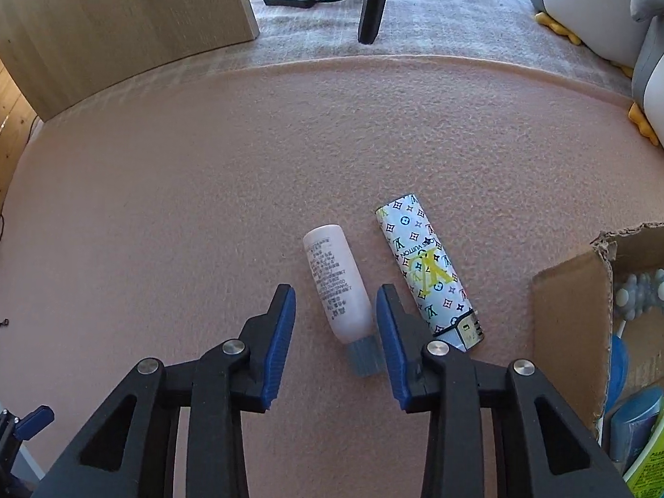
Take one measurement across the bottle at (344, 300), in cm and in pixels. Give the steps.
True size ≈ 2.0 cm
Endpoints: (324, 308), (366, 293)
Apparent size = √((366 - 324)² + (308 - 293)²) = 45 px
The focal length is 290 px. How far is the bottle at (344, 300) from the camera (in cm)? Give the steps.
Depth = focal length · true size / apparent size = 290 · 2.0 / 45 = 12.9 cm
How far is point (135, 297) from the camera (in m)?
0.164
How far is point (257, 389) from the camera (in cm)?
6.6
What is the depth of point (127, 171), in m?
0.211
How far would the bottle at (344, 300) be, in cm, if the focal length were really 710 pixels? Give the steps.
Depth = focal length · true size / apparent size = 710 · 2.0 / 45 = 31.6 cm
